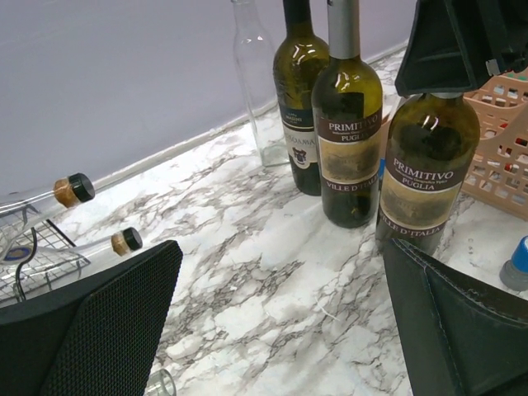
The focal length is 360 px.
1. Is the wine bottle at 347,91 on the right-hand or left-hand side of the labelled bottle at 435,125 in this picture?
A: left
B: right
A
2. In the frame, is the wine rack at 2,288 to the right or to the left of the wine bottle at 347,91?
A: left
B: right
A
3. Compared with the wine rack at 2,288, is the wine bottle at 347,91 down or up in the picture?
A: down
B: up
B
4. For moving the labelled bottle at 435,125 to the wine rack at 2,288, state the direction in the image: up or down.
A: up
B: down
B
